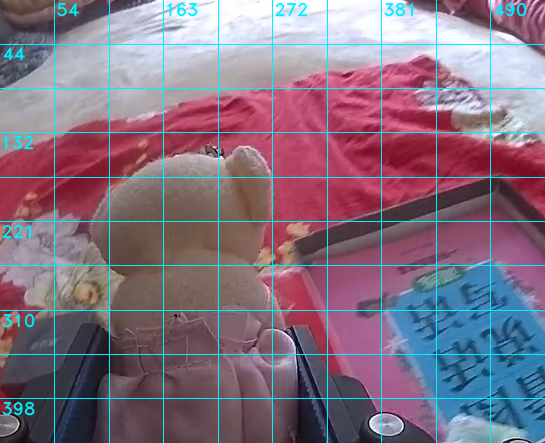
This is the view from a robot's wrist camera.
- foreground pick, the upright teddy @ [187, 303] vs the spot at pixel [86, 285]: The upright teddy @ [187, 303].
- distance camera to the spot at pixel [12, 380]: 30 cm.
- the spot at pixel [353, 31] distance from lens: 95 cm.
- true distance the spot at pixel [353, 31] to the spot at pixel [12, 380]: 93 cm.
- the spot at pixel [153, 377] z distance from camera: 9 cm.
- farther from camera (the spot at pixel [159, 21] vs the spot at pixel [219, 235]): The spot at pixel [159, 21].
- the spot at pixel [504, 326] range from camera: 33 cm.
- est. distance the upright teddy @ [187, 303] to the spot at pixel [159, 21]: 150 cm.
